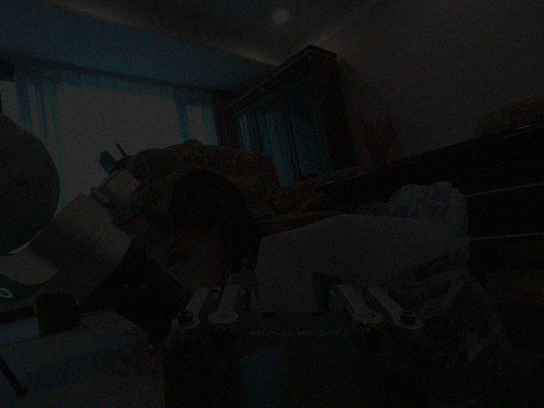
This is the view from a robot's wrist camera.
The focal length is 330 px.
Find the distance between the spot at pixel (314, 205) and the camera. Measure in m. 1.73
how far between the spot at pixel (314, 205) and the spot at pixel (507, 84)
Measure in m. 1.81
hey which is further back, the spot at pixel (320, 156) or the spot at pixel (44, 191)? spot at pixel (320, 156)
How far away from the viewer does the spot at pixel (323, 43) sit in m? 3.53
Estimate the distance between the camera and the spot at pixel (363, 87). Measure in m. 3.22
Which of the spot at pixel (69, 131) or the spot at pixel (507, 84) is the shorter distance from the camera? spot at pixel (507, 84)
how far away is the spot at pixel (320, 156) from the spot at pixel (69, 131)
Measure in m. 2.48
